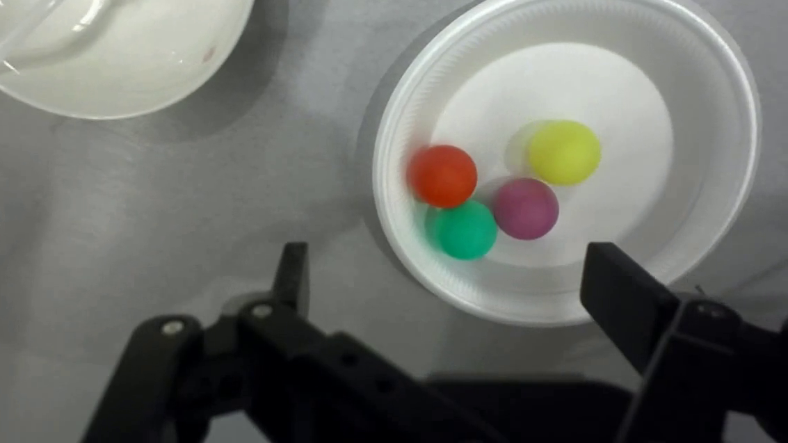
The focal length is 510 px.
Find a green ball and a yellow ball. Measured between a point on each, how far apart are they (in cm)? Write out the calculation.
Green ball: at (467, 229), depth ≈ 31.6 cm
Yellow ball: at (565, 152), depth ≈ 30.0 cm
Difference across the image ≈ 7.1 cm
Depth difference = 31.6 − 30.0 = 1.6 cm
Total distance = √(difference across the image² + depth difference²) = √(7.1² + 1.6²) = 7.3 cm
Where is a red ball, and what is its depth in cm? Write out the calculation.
Pixel: (442, 176)
Opposite edges: (406, 176), (477, 176)
Apparent size = 477 − 406 = 71 px
Actual size ≈ 4.3 cm
Depth = focal length × actual size / apparent size = 510 × 4.3 / 71 = 30.9 cm
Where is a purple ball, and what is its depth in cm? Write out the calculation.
Pixel: (527, 208)
Opposite edges: (515, 178), (536, 239)
Apparent size = √((536 − 515)² + (239 − 178)²) = 65 px
Actual size ≈ 3.9 cm
Depth = focal length × actual size / apparent size = 510 × 3.9 / 65 = 30.6 cm
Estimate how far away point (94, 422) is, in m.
0.08
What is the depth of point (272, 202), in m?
0.36
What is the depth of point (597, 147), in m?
0.30
